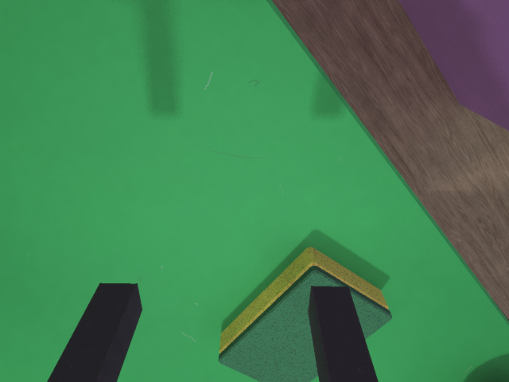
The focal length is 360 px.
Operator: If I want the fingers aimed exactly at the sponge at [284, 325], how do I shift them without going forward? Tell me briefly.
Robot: Needs 3.0 centimetres to the right and 8.6 centimetres down to point at the sponge at [284, 325].
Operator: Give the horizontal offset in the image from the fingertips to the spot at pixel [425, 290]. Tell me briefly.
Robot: Around 13.0 centimetres to the right.
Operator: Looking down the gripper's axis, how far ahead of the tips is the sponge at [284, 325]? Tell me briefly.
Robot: 6.1 centimetres in the pointing direction.
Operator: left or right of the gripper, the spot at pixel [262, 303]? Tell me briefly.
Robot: Going by the photo, right.
